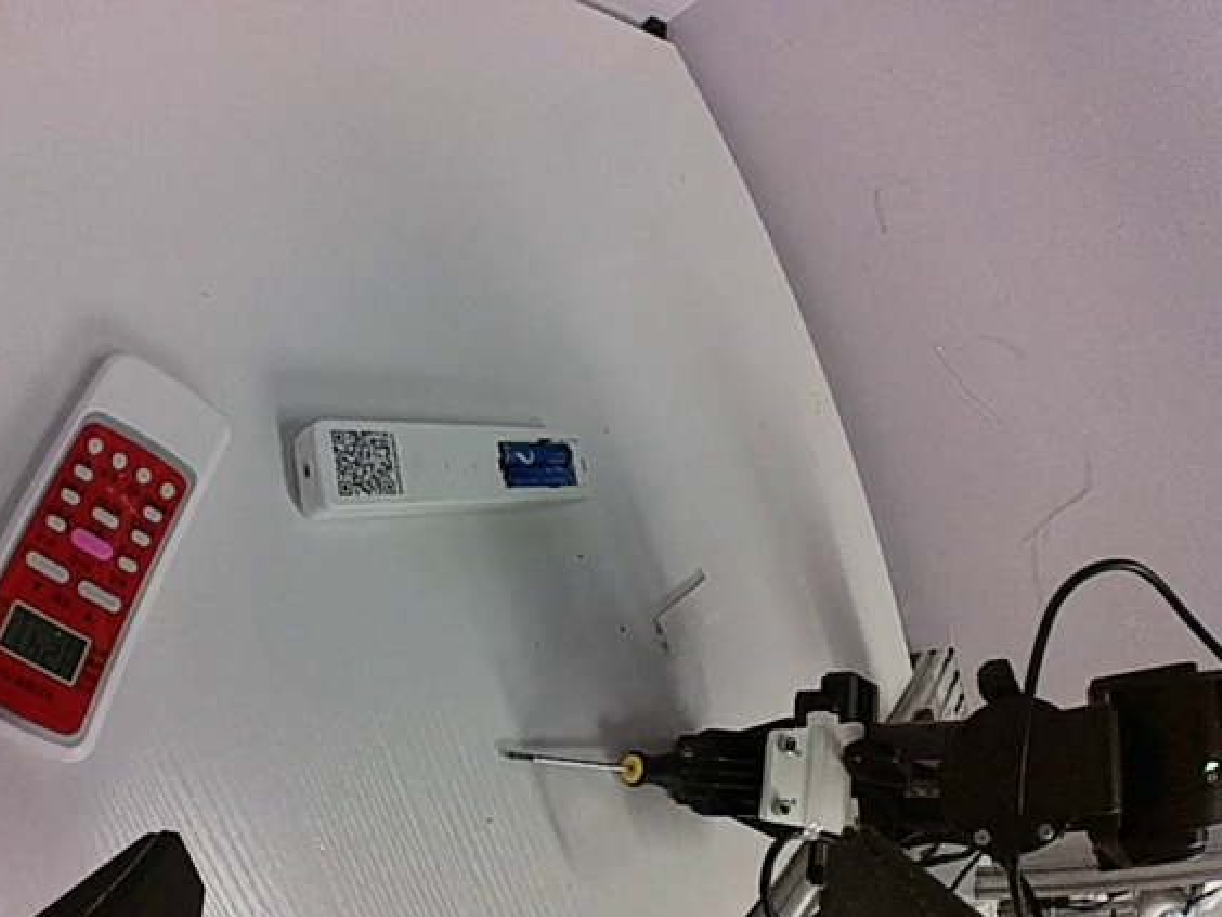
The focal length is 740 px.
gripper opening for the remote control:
39mm.
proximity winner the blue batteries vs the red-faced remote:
The red-faced remote.
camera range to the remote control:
302mm.
